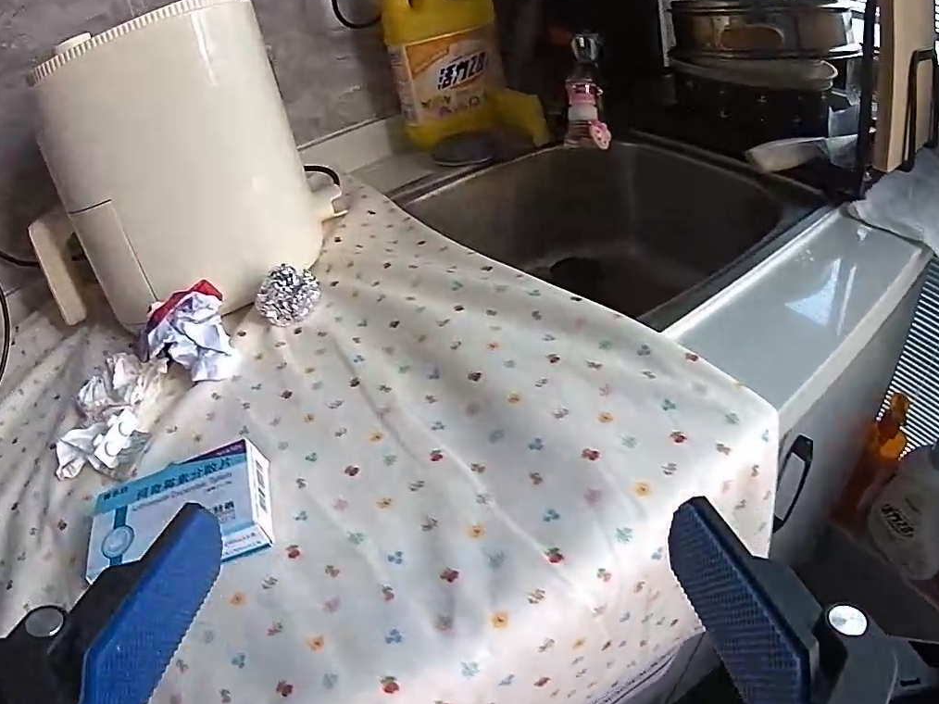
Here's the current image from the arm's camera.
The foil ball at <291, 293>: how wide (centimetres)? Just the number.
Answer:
4.4
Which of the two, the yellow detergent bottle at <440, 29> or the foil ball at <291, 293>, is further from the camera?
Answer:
yellow detergent bottle
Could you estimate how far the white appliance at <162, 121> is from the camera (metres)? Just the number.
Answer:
0.347
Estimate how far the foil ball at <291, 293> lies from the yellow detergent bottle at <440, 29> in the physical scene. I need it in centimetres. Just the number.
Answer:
39.1
